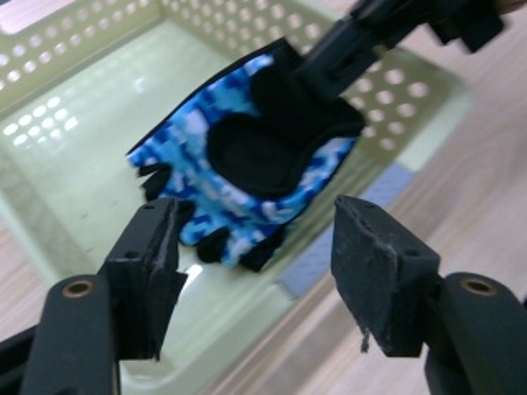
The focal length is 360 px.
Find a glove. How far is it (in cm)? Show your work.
Pixel: (244, 152)
Opposite edges: (189, 97), (303, 209)
Apparent size = sqrt((303 - 189)^2 + (209 - 97)^2) = 160 px
Actual size ≈ 8.2 cm
Distance from the camera = focal length * actual size / apparent size = 360 * 8.2 / 160 = 18.4 cm
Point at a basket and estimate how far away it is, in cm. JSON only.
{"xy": [50, 94], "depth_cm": 30.6}
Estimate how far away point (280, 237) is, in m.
0.206
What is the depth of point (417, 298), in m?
0.070
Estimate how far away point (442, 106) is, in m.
0.174
